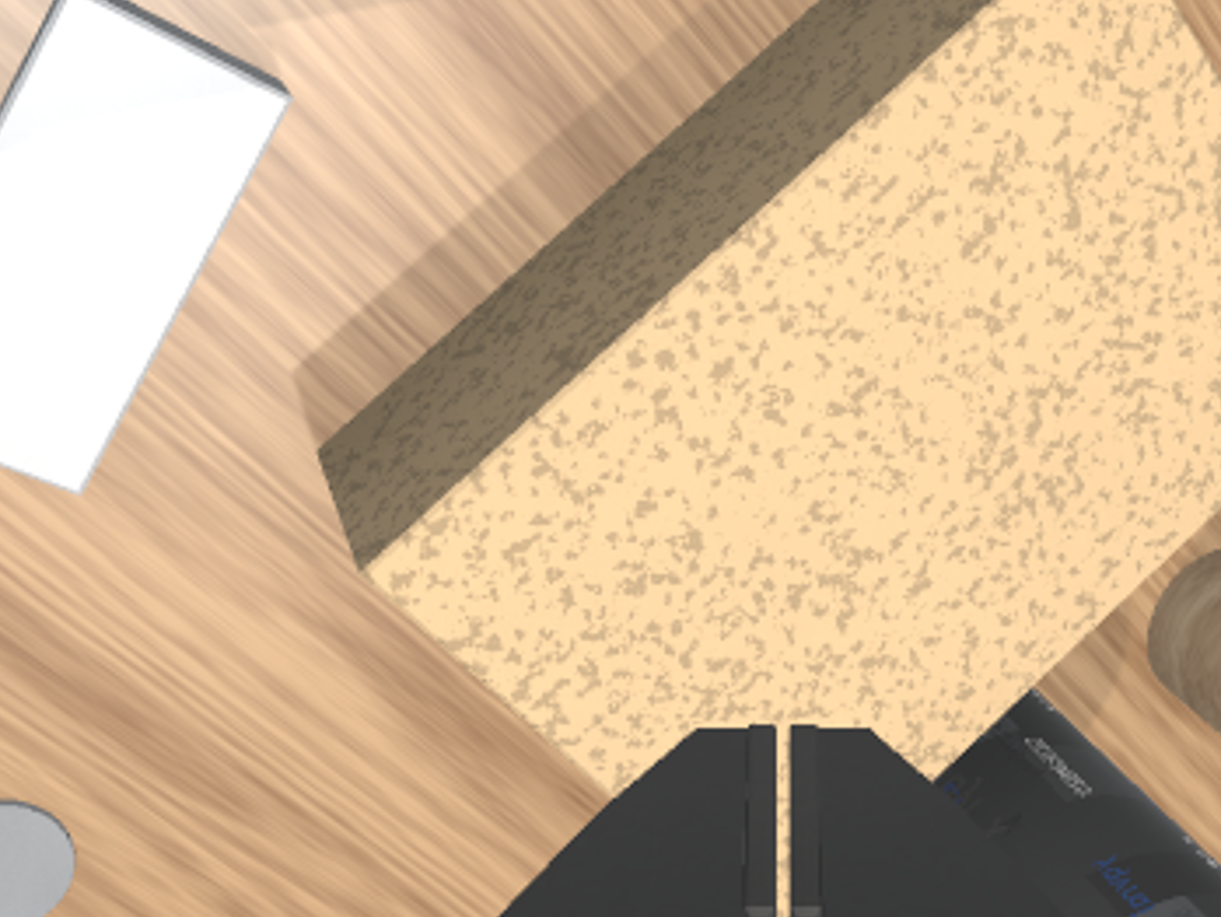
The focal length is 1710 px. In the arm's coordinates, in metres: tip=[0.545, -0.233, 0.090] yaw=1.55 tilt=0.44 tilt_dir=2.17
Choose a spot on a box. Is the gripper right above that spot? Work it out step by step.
Box: at (865, 365)
Where the gripper would land: (412, 244)
Error right in the picture ≈ 0.058 m
Error up in the picture ≈ -0.012 m
Picture right, in the arm's axes = (cos(yaw), sin(yaw)) = (cos(1.55), sin(1.55)) = (0.021, 1.000)
Picture up, in the arm's axes = (-sin(yaw), cos(yaw)) = (-1.000, 0.021)
Move = error right * picture right + error up * picture up = 0.058 * (0.021, 1.000) + (-0.012) * (-1.000, 0.021) = (0.013, 0.058) m
Goal = tip + move = (0.545, -0.233) + (0.013, 0.058) = (0.558, -0.175) m
Distance to move = sqrt(0.013^2 + 0.058^2) = 0.059 m
Lined up (within 0.02 m)? 0.059 >= 0.02, so no
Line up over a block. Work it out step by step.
Block: at (71, 239)
Where the gripper would land: (412, 244)
Error right in the picture ≈ -0.049 m
Error up in the picture ≈ 0.009 m
Picture right, in the arm's axes = (cos(yaw), sin(yaw)) = (cos(1.55), sin(1.55)) = (0.021, 1.000)
Picture up, in the arm's axes = (-sin(yaw), cos(yaw)) = (-1.000, 0.021)
Move = error right * picture right + error up * picture up = -0.049 * (0.021, 1.000) + 0.009 * (-1.000, 0.021) = (-0.010, -0.049) m
Goal = tip + move = (0.545, -0.233) + (-0.010, -0.049) = (0.535, -0.282) m
Distance to move = sqrt((-0.010)^2 + (-0.049)^2) = 0.050 m
Lined up already (within 0.02 m)? 0.050 >= 0.02, so no
